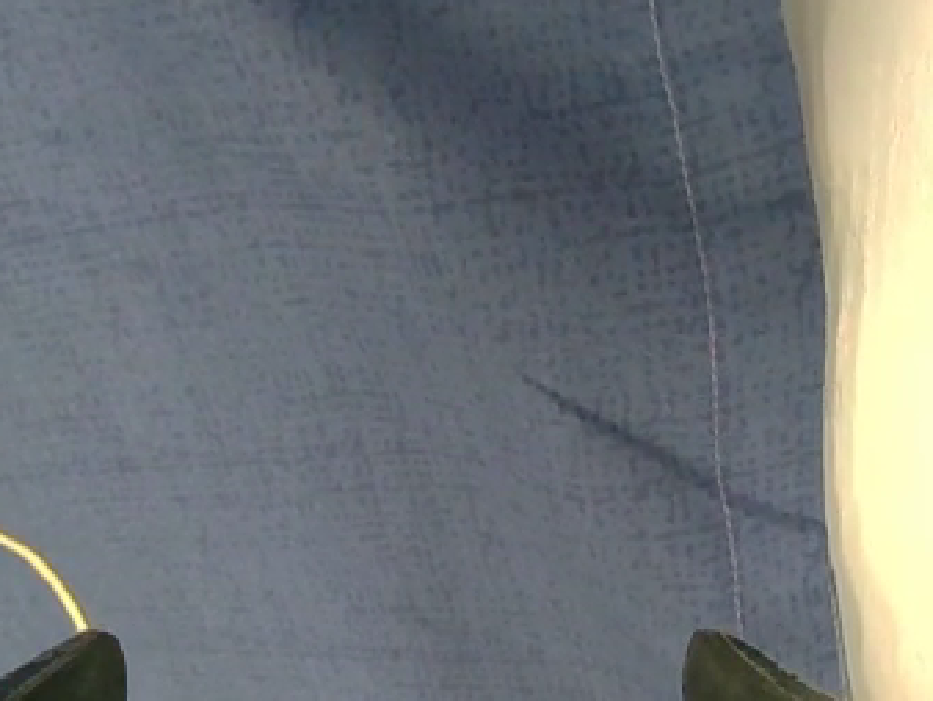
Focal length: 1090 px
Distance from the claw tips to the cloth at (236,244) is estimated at 11.7 cm.
